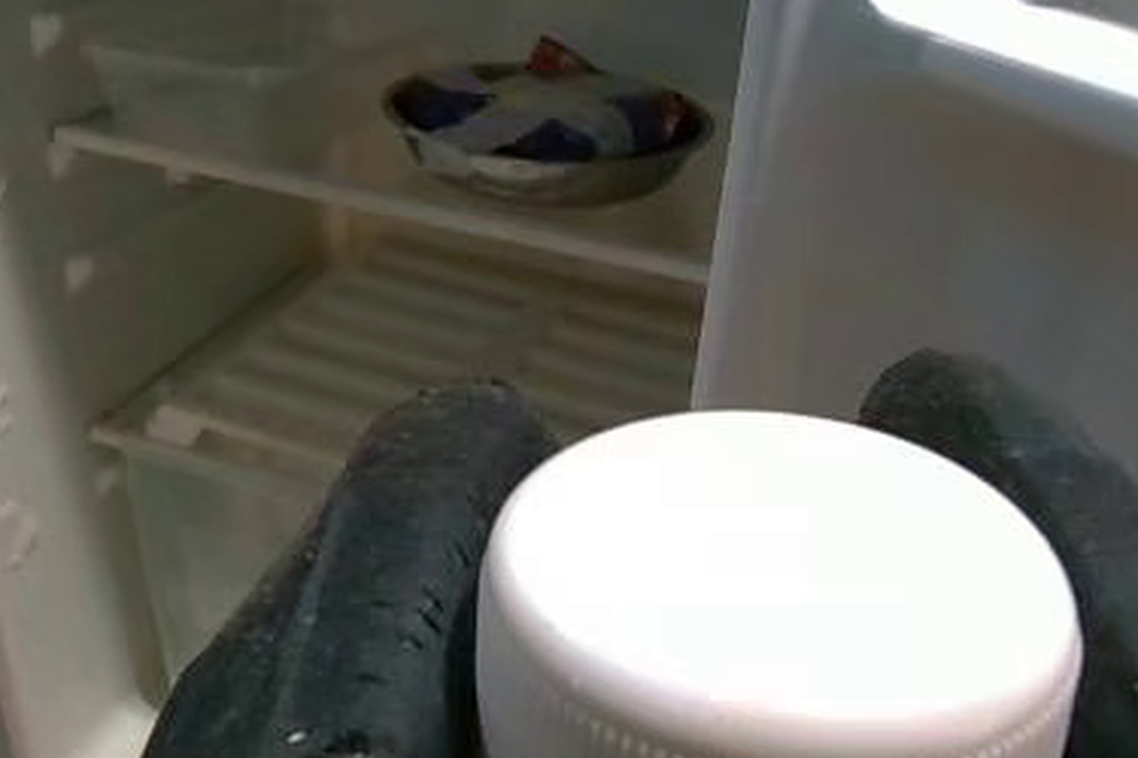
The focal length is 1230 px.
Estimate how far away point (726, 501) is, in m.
0.066
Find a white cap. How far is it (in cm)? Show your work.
Location: (778, 647)
Opposite edges: (479, 642), (1061, 753)
Size in the image = √((1061 − 479)² + (753 − 642)²) = 592 px
Real size ≈ 2.9 cm
Distance from the camera = focal length × real size ÷ size in the image = 1230 × 2.9 ÷ 592 = 6.0 cm
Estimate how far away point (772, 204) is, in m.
0.272
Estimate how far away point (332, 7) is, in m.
0.822
